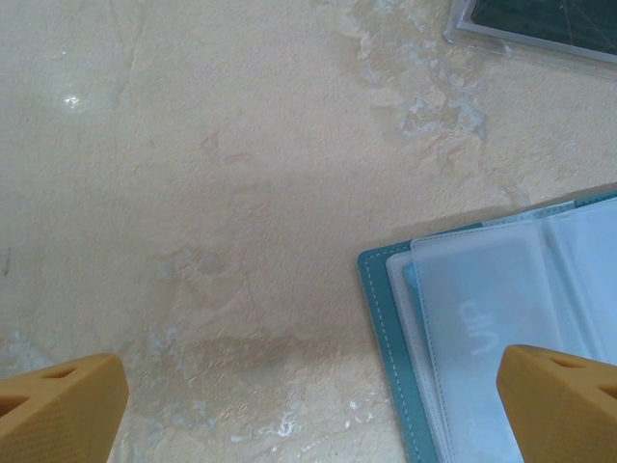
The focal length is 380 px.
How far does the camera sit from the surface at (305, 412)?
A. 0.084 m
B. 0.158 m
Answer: B
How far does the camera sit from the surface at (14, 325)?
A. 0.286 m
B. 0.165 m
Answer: B
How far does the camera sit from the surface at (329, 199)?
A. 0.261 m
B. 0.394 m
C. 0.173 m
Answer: C
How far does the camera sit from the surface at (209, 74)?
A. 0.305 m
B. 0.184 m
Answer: B
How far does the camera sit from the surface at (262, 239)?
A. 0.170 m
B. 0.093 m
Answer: A
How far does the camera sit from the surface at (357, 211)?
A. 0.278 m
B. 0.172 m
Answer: B
